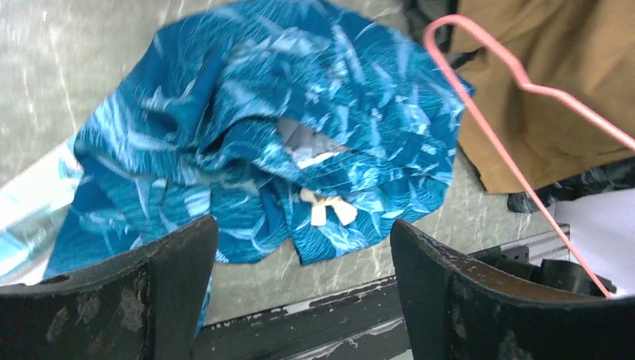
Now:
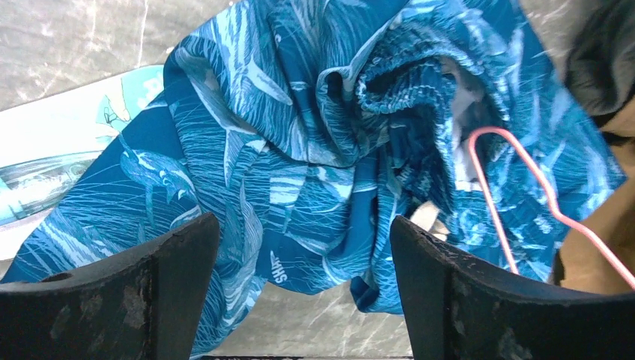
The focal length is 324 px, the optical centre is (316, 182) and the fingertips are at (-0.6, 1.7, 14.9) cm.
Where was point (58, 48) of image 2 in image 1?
[16, 137]
